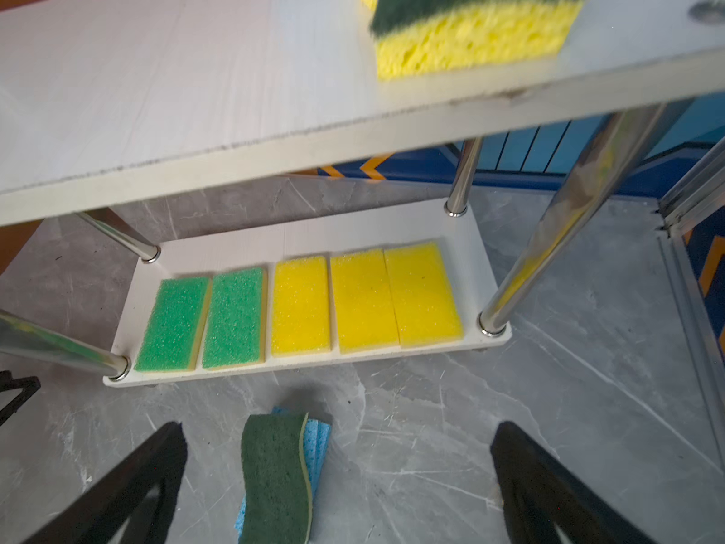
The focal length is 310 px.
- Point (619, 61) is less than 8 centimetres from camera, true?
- no
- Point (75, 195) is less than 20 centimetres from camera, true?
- yes
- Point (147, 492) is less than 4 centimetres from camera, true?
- no
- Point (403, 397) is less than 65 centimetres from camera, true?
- yes
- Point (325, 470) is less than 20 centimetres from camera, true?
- no
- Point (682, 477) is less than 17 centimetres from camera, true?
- no
